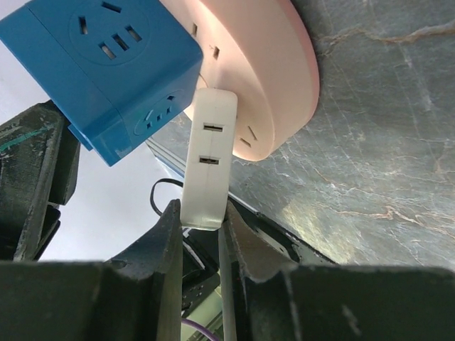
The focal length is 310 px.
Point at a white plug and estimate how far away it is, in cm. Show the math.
Position in the image: (215, 116)
Opposite edges: (200, 229), (218, 89)
Size in the image = sqrt((218 - 200)^2 + (229 - 89)^2) = 141 px
Physical size ≈ 5.7 cm
Depth = focal length * physical size / size in the image = 310 * 5.7 / 141 = 12.5 cm
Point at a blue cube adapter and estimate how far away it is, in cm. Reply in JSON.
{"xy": [108, 52], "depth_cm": 12.2}
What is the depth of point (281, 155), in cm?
20.2
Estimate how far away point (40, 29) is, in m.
0.119
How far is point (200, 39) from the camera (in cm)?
12.3
